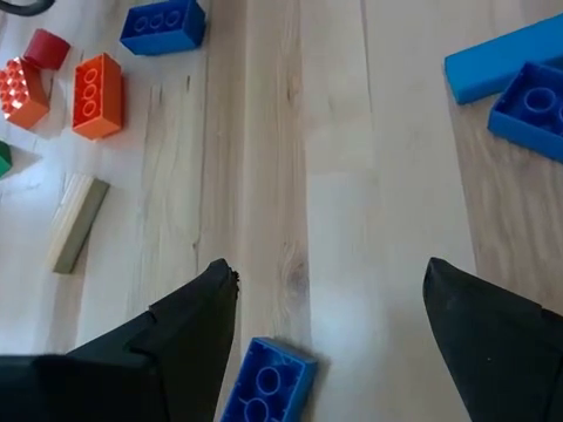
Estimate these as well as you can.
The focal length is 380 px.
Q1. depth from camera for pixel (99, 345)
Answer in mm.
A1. ~63 millimeters

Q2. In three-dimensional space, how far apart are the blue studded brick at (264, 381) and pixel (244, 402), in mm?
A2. ~15 millimeters

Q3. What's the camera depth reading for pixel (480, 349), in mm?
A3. ~77 millimeters

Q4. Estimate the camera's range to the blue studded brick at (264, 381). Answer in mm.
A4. ~189 millimeters

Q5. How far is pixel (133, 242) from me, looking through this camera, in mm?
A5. ~274 millimeters

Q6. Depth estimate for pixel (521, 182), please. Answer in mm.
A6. ~187 millimeters

